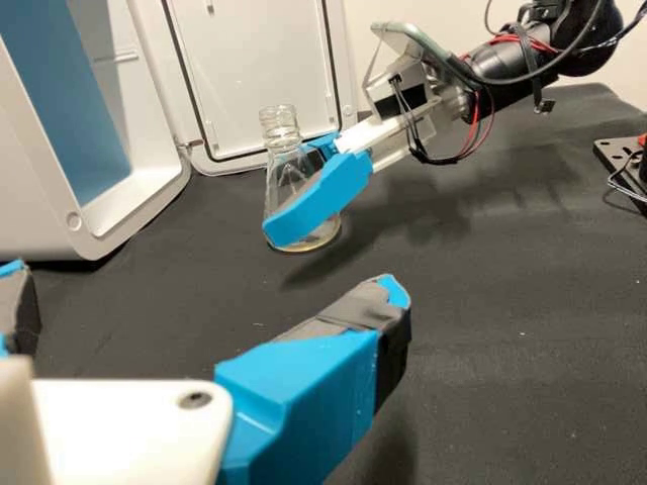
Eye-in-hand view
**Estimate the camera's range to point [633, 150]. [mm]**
It's about 506 mm away.

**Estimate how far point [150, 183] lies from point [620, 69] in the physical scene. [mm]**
Looks like 783 mm.

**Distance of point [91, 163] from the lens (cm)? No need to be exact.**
Its depth is about 65 cm.

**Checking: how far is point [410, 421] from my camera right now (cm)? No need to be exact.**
Point [410, 421] sits about 26 cm away.

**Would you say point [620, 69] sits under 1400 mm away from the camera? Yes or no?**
Yes

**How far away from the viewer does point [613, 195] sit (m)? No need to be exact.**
0.45 m or so.

